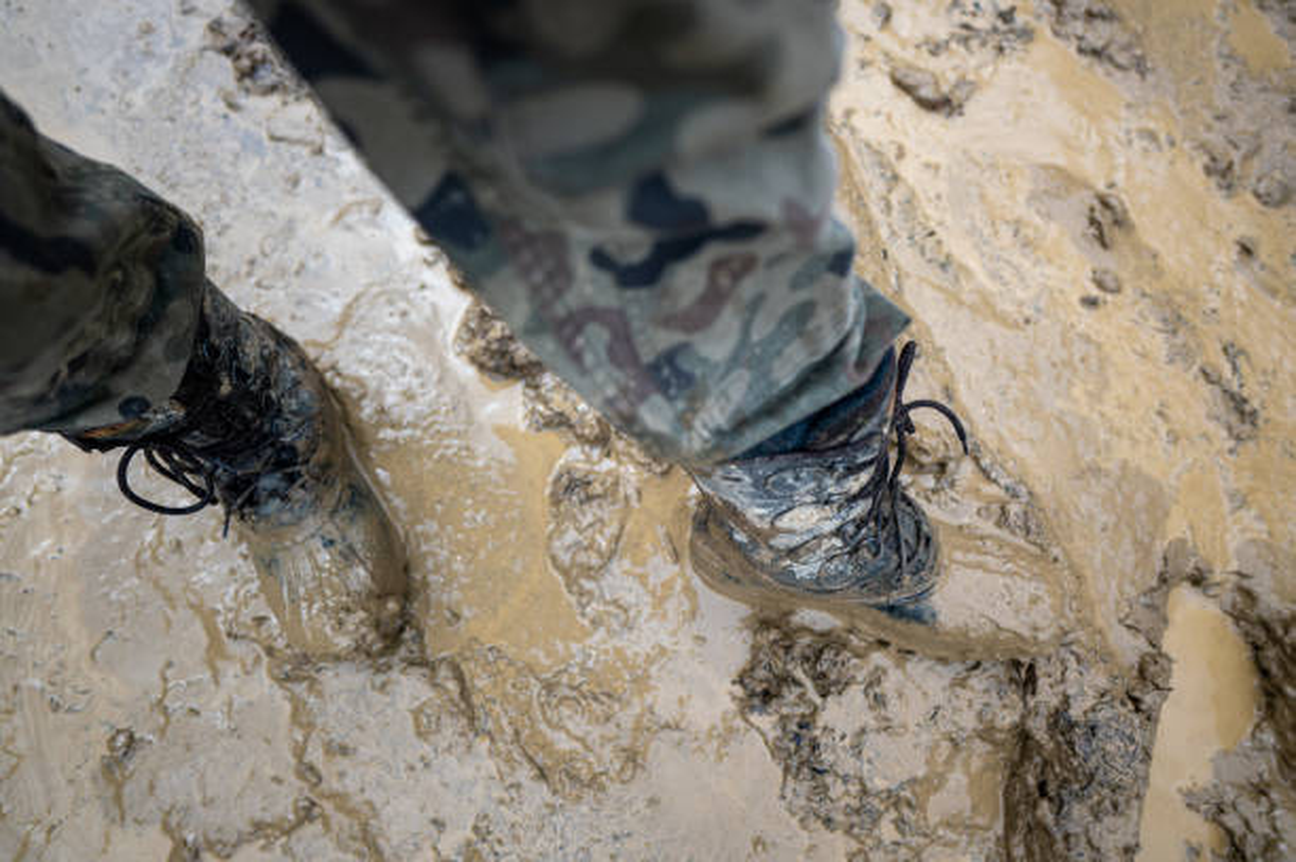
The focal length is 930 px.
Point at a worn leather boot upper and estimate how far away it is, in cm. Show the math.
Pixel: (274, 481)
Edges: (206, 295), (380, 647)
Span in pixels = √((380 - 206)² + (647 - 295)²) = 393 px
Real span ≈ 27.0 cm
Depth = focal length · real span / span in pixels = 930 · 27.0 / 393 = 63.9 cm
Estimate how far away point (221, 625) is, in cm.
67.1
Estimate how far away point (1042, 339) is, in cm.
72.4
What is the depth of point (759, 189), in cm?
32.2
